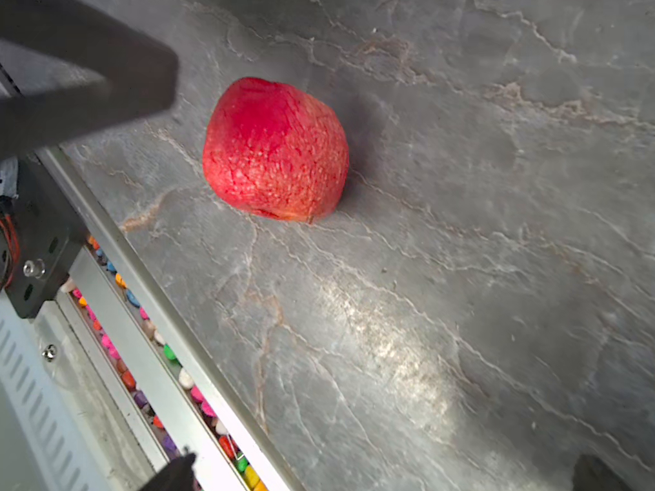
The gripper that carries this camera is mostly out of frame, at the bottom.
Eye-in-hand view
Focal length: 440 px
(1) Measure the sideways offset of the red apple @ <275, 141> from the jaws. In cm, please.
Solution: left 3.5 cm
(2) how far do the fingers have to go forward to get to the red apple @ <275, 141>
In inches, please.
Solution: around 3.4 in
